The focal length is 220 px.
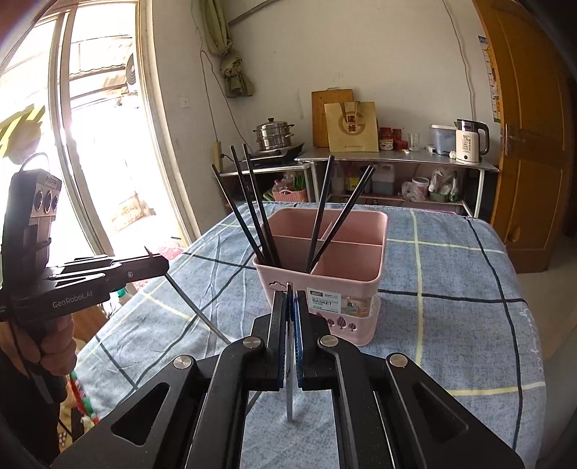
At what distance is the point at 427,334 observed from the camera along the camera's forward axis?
0.745ft

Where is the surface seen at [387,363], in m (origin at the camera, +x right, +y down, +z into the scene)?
(0.034, 0.041, 0.061)

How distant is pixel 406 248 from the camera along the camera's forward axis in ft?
1.283

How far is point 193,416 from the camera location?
0.048m

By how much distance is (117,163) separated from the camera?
8.561 ft

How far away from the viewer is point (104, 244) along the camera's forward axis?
92.4 centimetres

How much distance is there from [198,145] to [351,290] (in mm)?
1480

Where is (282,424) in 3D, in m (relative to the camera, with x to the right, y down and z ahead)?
(-0.005, 0.192, 0.177)

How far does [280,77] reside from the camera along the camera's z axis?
136.7 centimetres

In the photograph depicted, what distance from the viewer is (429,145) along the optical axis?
1166 millimetres

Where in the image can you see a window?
(90, 126)

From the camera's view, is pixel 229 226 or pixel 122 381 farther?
pixel 229 226

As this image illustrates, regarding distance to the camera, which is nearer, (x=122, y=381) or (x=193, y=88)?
(x=122, y=381)

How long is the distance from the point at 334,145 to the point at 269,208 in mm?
850

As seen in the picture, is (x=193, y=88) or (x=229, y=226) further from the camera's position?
(x=193, y=88)

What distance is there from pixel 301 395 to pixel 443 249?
369 millimetres

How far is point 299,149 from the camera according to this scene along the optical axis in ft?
4.927

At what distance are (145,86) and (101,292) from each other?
152.7cm
